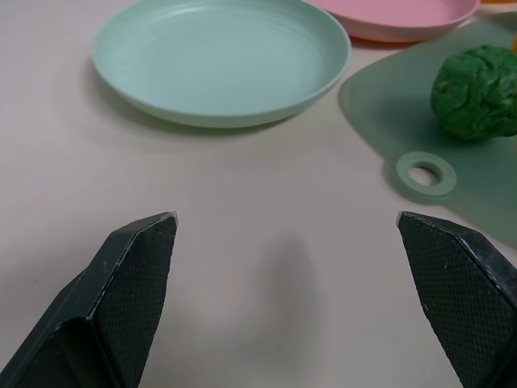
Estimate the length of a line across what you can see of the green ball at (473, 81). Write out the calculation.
Physical size ≈ 5.4 cm
Endpoints: (473, 48), (473, 141)
Apparent size = 141 - 48 = 93 px
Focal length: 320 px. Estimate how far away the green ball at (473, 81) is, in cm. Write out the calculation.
Depth = focal length * physical size / apparent size = 320 * 5.4 / 93 = 18.6 cm
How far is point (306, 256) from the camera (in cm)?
15.7
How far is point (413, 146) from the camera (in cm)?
20.6
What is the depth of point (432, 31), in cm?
27.8
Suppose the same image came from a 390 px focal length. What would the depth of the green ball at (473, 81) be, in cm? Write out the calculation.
Depth = focal length * physical size / apparent size = 390 * 5.4 / 93 = 22.6 cm
